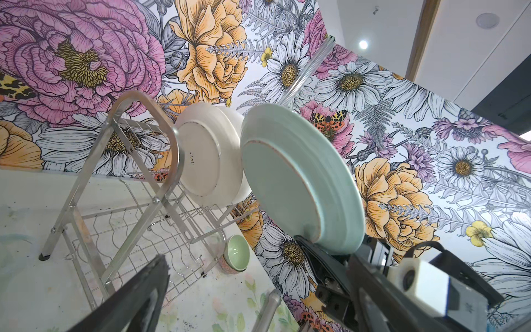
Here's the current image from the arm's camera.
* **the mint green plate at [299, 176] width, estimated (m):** 0.18
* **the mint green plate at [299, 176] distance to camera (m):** 0.19
